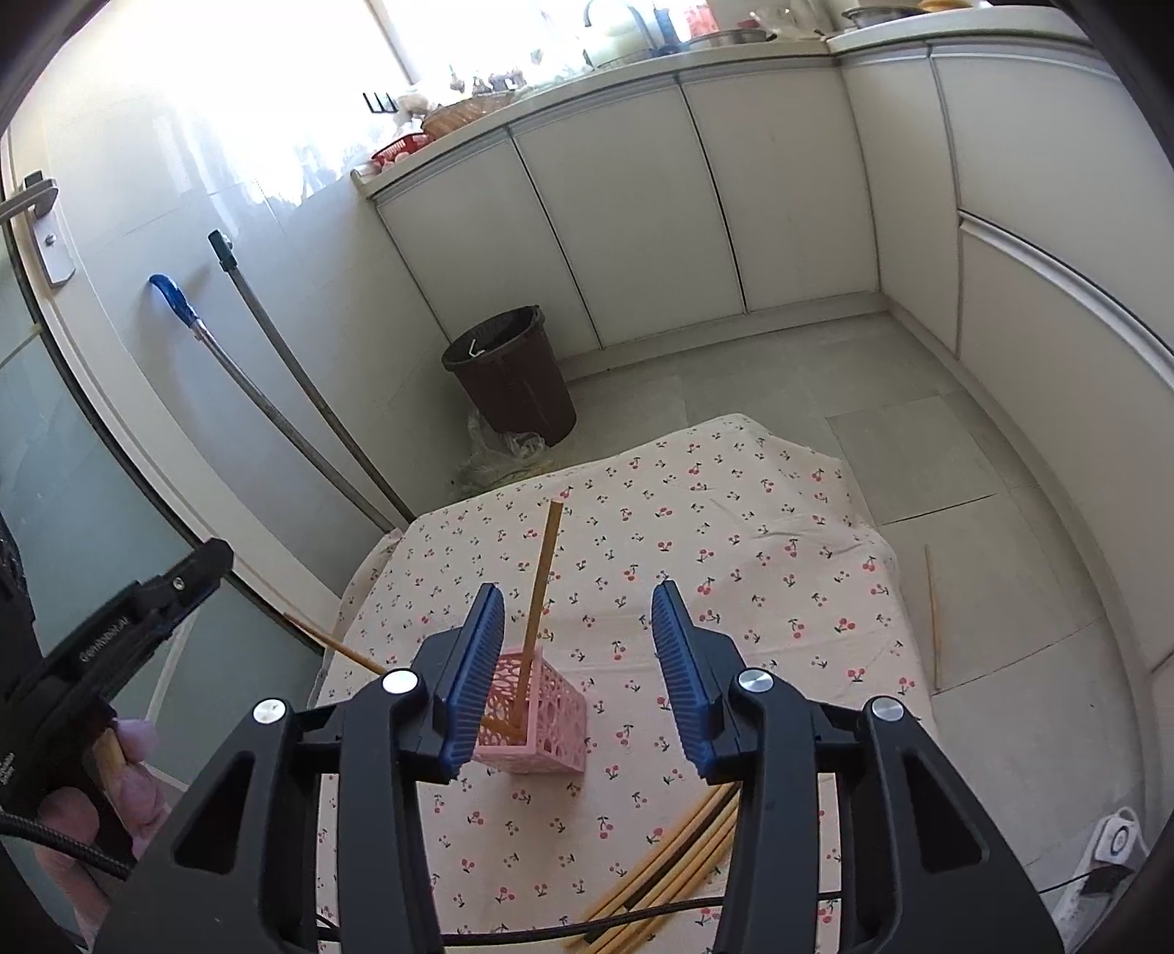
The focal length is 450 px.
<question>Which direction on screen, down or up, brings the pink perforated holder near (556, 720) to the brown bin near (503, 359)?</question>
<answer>Up</answer>
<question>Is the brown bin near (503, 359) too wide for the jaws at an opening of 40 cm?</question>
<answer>Nope</answer>
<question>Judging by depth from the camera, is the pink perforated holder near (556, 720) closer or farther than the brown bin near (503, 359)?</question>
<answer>Closer</answer>
